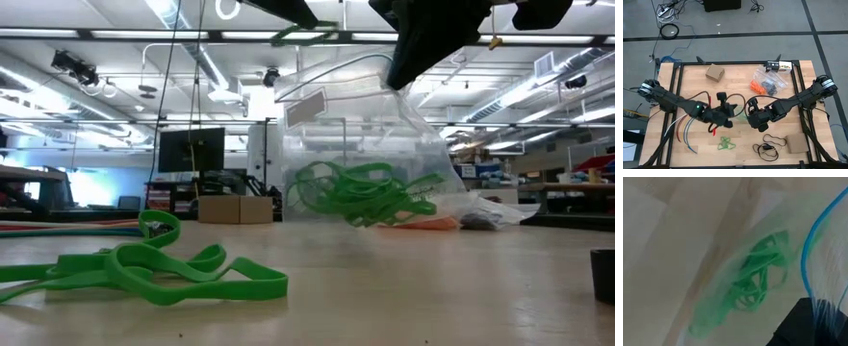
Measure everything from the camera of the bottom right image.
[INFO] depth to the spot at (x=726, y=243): 9.6 inches.
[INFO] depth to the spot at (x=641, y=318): 8.8 inches.
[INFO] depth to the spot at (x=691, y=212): 9.3 inches.
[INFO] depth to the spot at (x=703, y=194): 9.5 inches.
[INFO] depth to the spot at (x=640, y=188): 9.0 inches.
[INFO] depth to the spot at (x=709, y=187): 9.5 inches.
